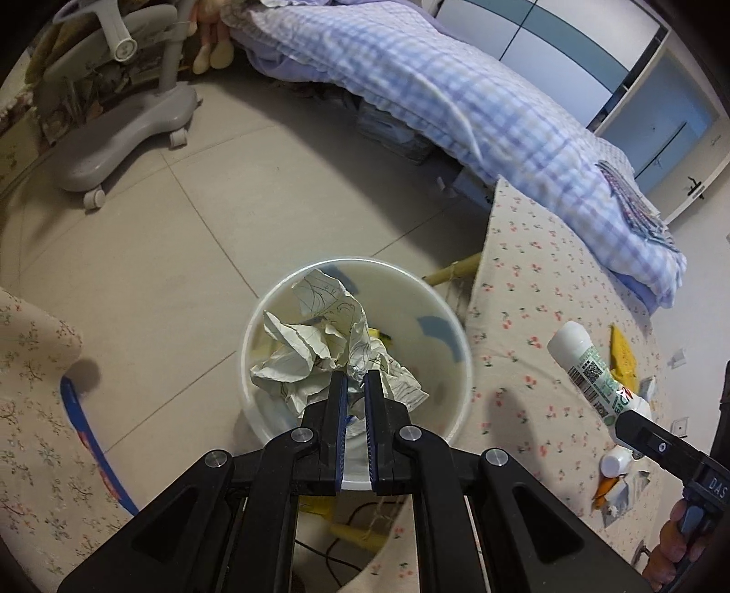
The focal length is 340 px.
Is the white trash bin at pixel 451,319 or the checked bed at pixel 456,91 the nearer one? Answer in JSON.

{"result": "white trash bin"}

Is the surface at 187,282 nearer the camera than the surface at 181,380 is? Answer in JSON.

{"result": false}

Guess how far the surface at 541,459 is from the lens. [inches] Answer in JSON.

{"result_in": 7.6}

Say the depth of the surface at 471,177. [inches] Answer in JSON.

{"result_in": 30.8}

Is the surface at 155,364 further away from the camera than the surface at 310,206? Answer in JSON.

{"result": false}

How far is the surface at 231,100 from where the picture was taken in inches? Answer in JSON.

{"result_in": 30.1}

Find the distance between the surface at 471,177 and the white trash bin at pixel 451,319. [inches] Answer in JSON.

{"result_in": 29.6}

